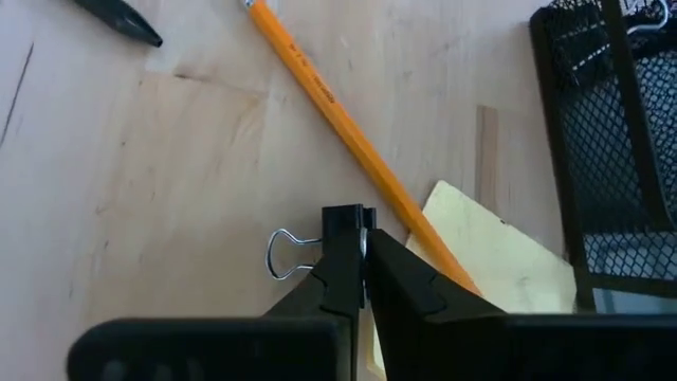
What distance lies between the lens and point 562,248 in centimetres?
14.7

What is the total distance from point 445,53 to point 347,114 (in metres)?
0.055

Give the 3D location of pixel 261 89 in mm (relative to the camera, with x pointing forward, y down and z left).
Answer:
(128, -37, 28)

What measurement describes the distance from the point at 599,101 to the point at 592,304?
8.2cm

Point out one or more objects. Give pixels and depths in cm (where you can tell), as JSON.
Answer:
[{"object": "small black binder clip", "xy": [341, 224]}, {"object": "orange pencil", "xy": [339, 116], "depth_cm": 12.9}]

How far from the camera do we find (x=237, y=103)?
12.5 centimetres

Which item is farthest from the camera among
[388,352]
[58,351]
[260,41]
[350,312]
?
[260,41]

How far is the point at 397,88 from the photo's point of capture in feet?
0.463

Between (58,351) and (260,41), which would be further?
(260,41)

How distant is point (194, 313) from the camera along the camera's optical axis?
4.38 inches

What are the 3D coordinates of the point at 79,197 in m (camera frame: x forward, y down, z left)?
(0.109, 0.003, 0.082)

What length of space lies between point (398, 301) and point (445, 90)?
105 millimetres

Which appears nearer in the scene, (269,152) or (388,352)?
(388,352)

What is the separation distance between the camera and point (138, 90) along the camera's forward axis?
118mm

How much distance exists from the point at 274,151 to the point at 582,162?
124mm

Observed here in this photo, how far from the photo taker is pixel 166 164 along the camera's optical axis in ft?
0.382

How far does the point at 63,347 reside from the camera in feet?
0.334

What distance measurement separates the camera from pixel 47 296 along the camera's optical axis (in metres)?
0.103
